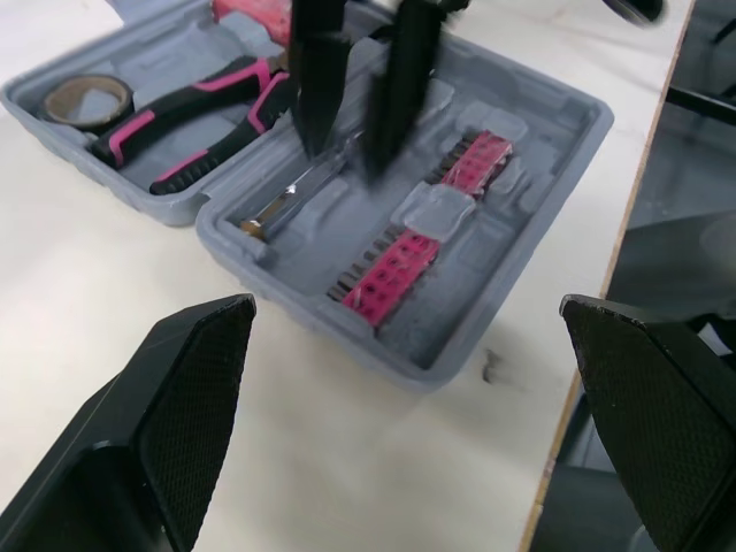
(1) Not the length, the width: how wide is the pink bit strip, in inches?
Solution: 0.7 inches
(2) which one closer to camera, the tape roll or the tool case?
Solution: the tool case
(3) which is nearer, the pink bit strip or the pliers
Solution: the pink bit strip
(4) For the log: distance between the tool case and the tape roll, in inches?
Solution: 8.9 inches
